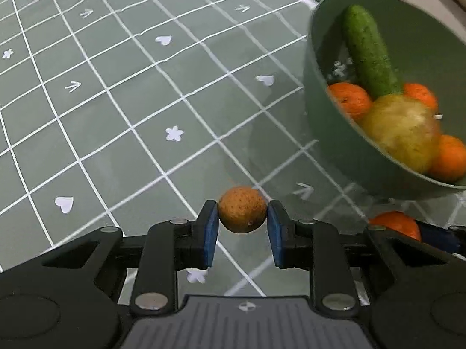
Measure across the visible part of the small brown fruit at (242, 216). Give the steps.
Actual size ≈ 2.2 cm
Edge pixels: (242, 186), (242, 233)
Size in the image = 233 − 186 = 47 px
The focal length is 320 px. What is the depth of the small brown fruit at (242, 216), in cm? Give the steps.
Depth = focal length × actual size / size in the image = 320 × 2.2 / 47 = 15.0 cm
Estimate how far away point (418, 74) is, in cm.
29.7
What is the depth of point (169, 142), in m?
0.24
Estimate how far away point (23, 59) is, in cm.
25.7
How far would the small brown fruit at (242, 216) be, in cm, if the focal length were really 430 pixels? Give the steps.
Depth = focal length × actual size / size in the image = 430 × 2.2 / 47 = 20.1 cm
